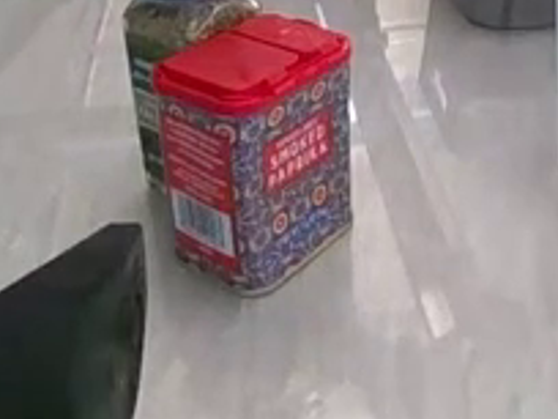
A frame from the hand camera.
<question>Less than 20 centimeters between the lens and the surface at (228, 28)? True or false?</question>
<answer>False</answer>
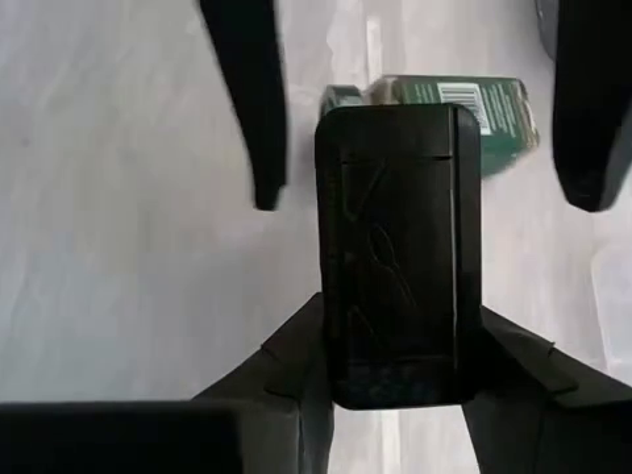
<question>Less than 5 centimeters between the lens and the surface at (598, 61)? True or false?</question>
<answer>False</answer>
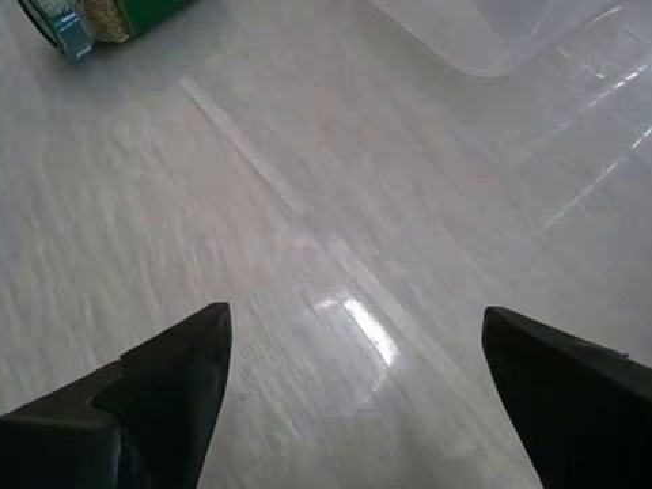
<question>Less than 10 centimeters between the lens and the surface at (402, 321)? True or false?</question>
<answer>False</answer>
